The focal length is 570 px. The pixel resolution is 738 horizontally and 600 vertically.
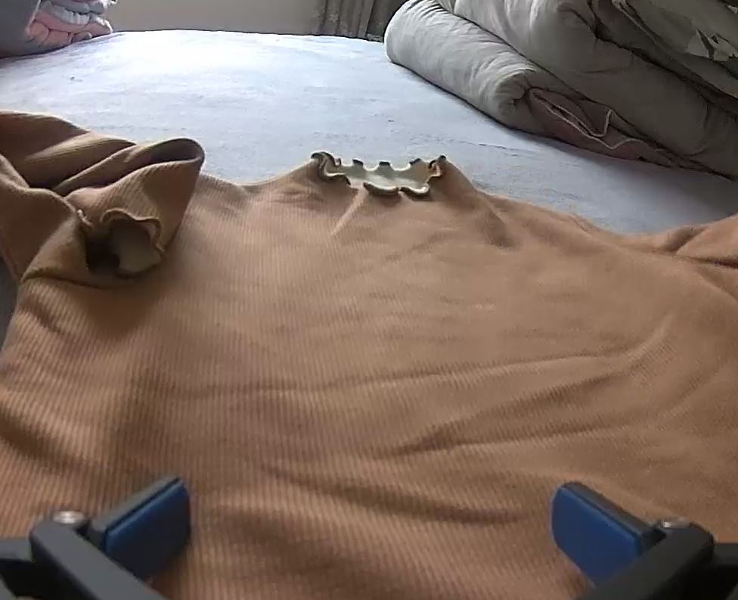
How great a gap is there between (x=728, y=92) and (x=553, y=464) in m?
0.745

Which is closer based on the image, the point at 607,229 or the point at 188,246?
the point at 188,246

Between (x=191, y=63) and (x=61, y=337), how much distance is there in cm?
76.3

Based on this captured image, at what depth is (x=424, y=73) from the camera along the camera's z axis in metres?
0.866

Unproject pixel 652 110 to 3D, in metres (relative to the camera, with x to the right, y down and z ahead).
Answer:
(0.371, -0.259, 0.654)

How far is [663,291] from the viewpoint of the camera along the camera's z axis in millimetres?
275

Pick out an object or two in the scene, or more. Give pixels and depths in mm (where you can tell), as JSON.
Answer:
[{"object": "brown ribbed sweater", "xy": [375, 318], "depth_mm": 236}, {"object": "grey bed", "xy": [240, 76]}, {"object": "frilled cream collar", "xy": [379, 174]}]

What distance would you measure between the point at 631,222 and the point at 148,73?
2.105 ft

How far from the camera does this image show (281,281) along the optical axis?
250mm

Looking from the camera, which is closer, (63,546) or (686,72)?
(63,546)

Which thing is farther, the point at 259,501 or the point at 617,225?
the point at 617,225

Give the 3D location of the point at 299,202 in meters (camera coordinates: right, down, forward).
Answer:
(-0.040, -0.058, 0.329)

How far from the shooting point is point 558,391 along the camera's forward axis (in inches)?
8.18

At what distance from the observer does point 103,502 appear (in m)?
0.126

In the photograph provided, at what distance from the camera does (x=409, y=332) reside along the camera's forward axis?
0.230 meters

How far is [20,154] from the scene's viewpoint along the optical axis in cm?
24.6

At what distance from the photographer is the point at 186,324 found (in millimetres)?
205

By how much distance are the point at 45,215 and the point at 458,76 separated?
2.109 ft
